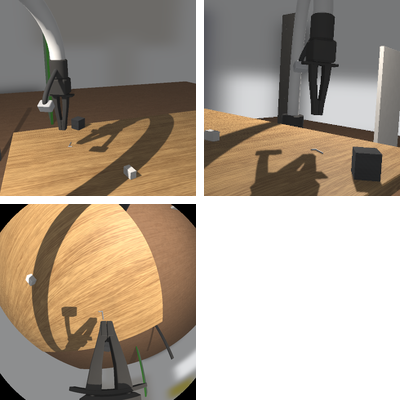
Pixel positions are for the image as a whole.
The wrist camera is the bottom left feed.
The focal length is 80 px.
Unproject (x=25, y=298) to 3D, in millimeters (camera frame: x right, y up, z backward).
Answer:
(-305, 18, -218)

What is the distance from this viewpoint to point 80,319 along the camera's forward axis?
24.9 centimetres

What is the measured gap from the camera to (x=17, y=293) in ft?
0.688

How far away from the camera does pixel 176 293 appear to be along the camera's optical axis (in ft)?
2.881

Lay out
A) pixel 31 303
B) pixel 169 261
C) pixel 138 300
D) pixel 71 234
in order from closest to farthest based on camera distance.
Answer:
pixel 71 234
pixel 138 300
pixel 31 303
pixel 169 261

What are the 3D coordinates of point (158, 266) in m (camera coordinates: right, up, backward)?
(0.830, 0.491, -0.726)

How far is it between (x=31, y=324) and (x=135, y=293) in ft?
1.727

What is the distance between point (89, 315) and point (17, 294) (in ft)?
1.189

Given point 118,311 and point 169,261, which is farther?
point 169,261

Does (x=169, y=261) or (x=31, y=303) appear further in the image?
(x=169, y=261)

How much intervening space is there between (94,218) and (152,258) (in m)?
0.174

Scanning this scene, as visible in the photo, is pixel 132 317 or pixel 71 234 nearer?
pixel 71 234

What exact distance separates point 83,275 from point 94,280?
30mm

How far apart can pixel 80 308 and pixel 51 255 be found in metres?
0.176

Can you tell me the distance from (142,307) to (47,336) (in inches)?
19.43

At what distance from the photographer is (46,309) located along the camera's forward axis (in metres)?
0.238

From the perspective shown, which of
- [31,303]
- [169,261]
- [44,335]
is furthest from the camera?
[169,261]

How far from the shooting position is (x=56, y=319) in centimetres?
25.6

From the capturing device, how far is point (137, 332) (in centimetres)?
27.5

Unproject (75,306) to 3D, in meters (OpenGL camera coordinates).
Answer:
(-0.066, -0.013, -0.221)

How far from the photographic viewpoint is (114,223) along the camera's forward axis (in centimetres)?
10.5

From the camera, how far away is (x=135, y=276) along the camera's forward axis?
167mm

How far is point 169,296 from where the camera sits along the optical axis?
0.927 m
